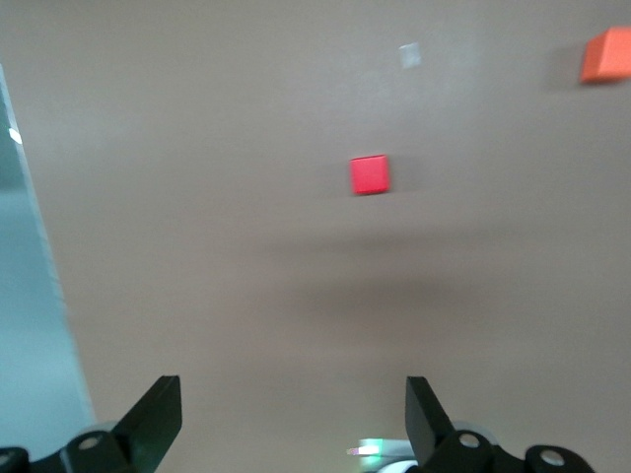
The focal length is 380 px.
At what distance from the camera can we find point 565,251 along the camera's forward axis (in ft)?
1.828

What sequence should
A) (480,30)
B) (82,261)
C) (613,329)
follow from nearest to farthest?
1. (480,30)
2. (613,329)
3. (82,261)

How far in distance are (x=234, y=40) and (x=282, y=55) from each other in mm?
77

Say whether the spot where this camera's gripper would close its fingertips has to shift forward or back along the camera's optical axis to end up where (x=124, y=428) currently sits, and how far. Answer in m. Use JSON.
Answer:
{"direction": "back", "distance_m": 0.049}

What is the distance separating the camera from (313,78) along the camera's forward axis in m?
0.555

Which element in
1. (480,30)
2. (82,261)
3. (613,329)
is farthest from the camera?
(82,261)

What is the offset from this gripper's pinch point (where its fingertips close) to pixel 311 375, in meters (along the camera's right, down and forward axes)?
(-0.003, 0.179, 0.517)

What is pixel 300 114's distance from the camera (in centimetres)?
57.2

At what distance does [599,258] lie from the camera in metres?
0.551

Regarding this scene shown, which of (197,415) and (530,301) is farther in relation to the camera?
(197,415)

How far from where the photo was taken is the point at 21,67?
62.7 centimetres

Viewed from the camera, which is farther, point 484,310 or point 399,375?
point 399,375

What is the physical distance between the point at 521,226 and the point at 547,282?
98mm

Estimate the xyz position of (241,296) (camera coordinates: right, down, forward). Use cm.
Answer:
(-13.5, 9.6, 66.5)

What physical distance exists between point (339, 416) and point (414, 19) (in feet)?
2.140

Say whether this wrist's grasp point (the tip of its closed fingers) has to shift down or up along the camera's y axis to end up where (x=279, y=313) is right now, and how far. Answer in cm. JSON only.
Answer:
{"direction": "down", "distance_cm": 6.4}

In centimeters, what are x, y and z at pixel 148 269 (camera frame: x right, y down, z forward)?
(-30.6, 5.2, 68.3)

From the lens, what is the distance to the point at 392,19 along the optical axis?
519mm

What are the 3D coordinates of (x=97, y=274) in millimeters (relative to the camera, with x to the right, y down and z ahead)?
(-411, 63, 704)

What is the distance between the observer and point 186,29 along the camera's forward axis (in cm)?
56.8

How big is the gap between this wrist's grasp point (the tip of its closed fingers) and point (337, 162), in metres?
0.456

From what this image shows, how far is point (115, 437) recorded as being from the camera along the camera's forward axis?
111 mm

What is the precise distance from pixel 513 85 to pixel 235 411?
71.8 centimetres

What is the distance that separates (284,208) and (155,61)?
0.302 metres

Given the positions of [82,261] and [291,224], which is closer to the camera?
[291,224]

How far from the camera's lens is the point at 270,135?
1.925 feet

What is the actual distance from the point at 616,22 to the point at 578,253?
0.996ft
